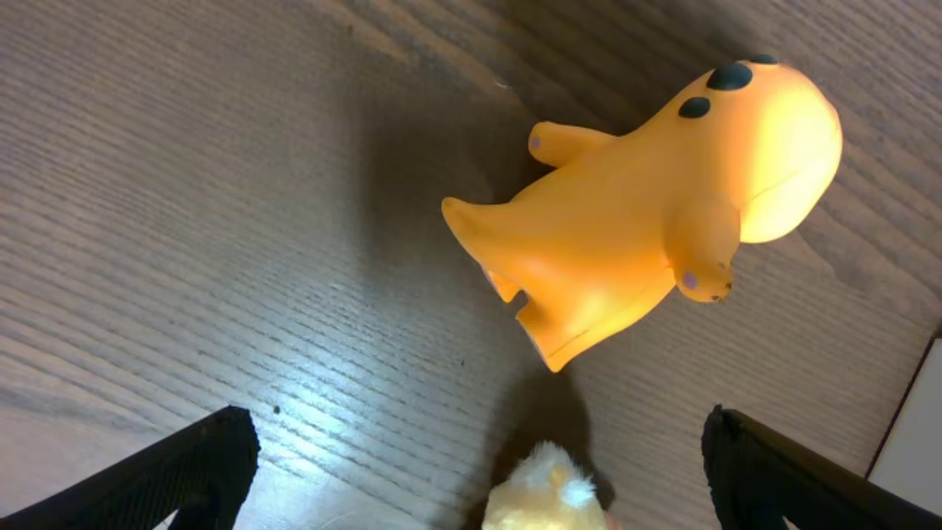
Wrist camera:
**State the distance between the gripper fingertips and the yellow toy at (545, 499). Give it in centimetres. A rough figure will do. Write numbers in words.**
Ten centimetres

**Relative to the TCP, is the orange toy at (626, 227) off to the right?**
Yes

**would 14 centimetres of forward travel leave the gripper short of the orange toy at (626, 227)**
No

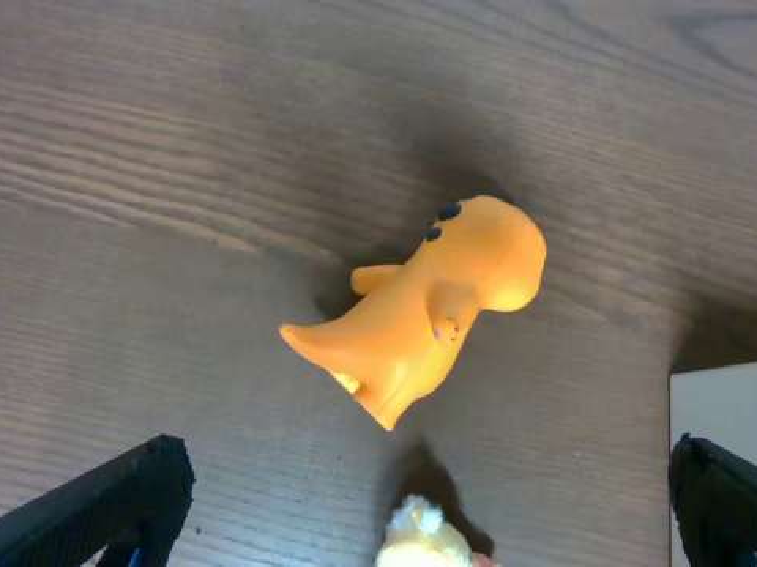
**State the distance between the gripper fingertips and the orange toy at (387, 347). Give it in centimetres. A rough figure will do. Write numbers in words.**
Fifteen centimetres

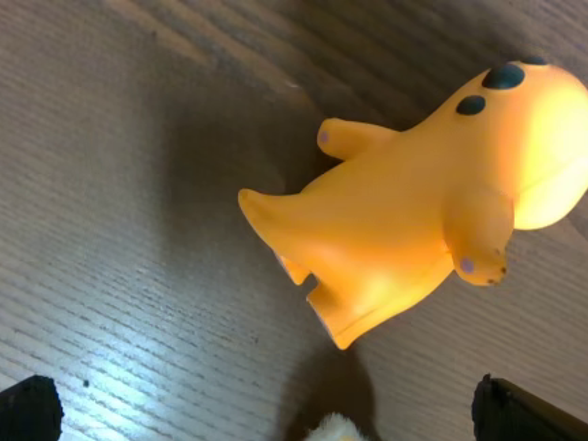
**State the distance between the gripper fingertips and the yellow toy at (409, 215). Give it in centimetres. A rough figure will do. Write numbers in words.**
Nine centimetres

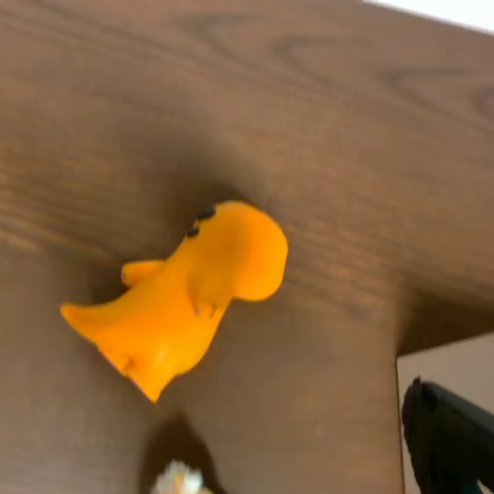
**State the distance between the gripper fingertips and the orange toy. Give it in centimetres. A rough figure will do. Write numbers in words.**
Fifteen centimetres

